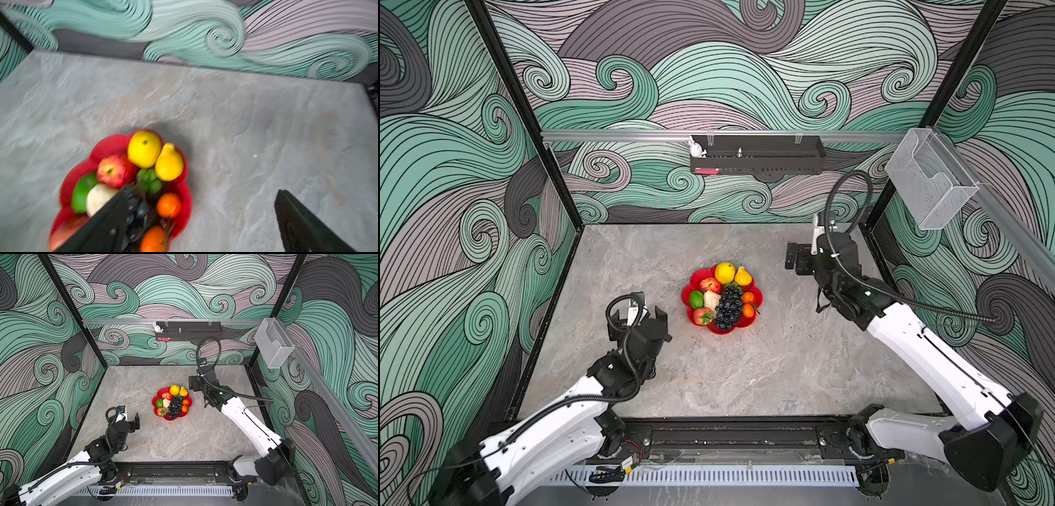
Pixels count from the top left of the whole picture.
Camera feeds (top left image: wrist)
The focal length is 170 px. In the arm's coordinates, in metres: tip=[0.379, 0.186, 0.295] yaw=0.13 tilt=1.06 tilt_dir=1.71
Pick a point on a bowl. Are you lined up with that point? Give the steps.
Bowl: at (112, 142)
Spot straight below the gripper: (201, 218)
Offset right in the image ≈ -0.200 m
Offset up in the image ≈ 0.133 m
Image right, in the arm's axes = (cos(yaw), sin(yaw)) = (cos(0.13), sin(0.13)) = (0.992, 0.130)
Image up, in the arm's axes = (-sin(yaw), cos(yaw)) = (-0.130, 0.992)
Move = offset right · image right + offset up · image up = -0.200 · (0.992, 0.130) + 0.133 · (-0.130, 0.992) = (-0.216, 0.106) m
Target = tip + move = (0.379, 0.186) + (-0.216, 0.106) = (0.163, 0.292) m
Distance to move = √((-0.216)² + 0.106²) = 0.241 m
Lined up (within 0.02 m)? 0.241 ≥ 0.02, so no
